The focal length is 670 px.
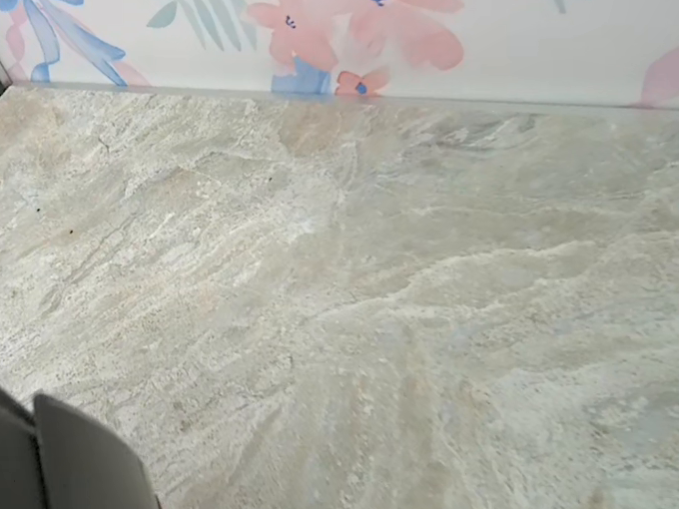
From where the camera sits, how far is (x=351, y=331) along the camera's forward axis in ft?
1.178

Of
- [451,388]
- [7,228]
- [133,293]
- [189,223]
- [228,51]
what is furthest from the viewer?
[228,51]

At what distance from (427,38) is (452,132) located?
78 millimetres

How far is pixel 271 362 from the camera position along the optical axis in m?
0.355

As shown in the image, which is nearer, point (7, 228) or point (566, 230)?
point (566, 230)

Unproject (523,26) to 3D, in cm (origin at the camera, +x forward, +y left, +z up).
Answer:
(45.6, -9.8, 12.5)

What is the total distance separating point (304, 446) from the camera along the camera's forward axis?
0.323 m

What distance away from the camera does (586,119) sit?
42.0 centimetres

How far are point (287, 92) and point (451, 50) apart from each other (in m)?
0.107

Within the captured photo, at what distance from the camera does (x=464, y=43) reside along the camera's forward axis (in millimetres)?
473

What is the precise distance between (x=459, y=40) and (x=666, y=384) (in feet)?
0.778

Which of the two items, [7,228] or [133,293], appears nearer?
[133,293]

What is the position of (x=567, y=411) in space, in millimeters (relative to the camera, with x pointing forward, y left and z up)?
(319, -85, -61)

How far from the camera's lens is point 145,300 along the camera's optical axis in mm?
397

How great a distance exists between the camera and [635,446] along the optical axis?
0.307 metres

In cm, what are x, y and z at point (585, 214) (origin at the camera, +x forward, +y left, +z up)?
(38.2, -10.9, 1.7)

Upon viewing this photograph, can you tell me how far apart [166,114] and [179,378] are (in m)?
0.233

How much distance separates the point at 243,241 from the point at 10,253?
184 mm

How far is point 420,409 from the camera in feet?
1.076

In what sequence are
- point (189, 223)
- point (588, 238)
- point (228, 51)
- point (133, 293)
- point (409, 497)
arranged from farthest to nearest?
point (228, 51)
point (189, 223)
point (133, 293)
point (588, 238)
point (409, 497)

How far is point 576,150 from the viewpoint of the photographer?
0.409 metres

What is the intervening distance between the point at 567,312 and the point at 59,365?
26.5 centimetres

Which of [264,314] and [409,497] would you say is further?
[264,314]
